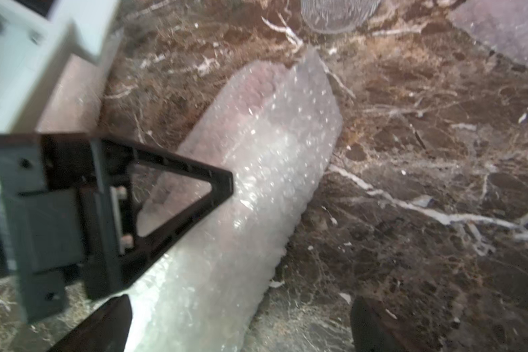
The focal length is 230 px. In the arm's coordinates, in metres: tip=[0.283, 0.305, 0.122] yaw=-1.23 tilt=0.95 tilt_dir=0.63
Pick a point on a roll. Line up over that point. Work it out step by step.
Roll: pixel (234, 215)
Going straight down, the gripper lands at: (287, 300)
Offset right in the image ≈ -0.013 m
Offset up in the image ≈ 0.044 m
Image right, in the arm's axes = (cos(yaw), sin(yaw)) = (cos(-1.23), sin(-1.23)) = (0.334, -0.942)
Image up, in the arm's axes = (-sin(yaw), cos(yaw)) = (0.942, 0.334)
Move = offset right · image right + offset up · image up = -0.013 · (0.334, -0.942) + 0.044 · (0.942, 0.334) = (0.037, 0.027) m
Target = tip + move = (0.283, 0.305) + (0.037, 0.027) = (0.320, 0.332) m
Distance to move = √(0.037² + 0.027²) = 0.046 m
Lined up before moving (within 0.02 m)? 0.046 ≥ 0.02, so no
